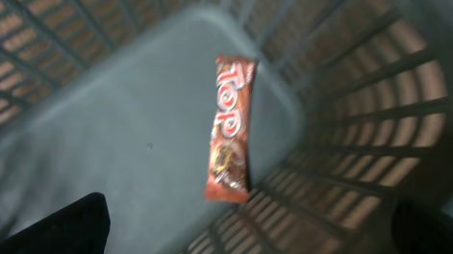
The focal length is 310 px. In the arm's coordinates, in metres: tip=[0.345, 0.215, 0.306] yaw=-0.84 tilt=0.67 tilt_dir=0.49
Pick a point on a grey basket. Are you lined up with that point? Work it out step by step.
Grey basket: at (388, 114)
Going straight down, the gripper lands at: (203, 174)
Offset right in the image ≈ 0.138 m
Offset up in the image ≈ 0.052 m
Image right, in the arm's axes = (cos(yaw), sin(yaw)) = (cos(-0.84), sin(-0.84)) = (0.667, -0.745)
Image up, in the arm's axes = (-sin(yaw), cos(yaw)) = (0.745, 0.667)
Move = offset right × image right + offset up × image up = 0.138 × (0.667, -0.745) + 0.052 × (0.745, 0.667) = (0.131, -0.068) m
Goal = tip + move = (0.345, 0.215) + (0.131, -0.068) = (0.476, 0.147) m
Distance to move = √(0.131² + (-0.068)²) = 0.148 m
Lined up (within 0.02 m)? 0.148 ≥ 0.02, so no
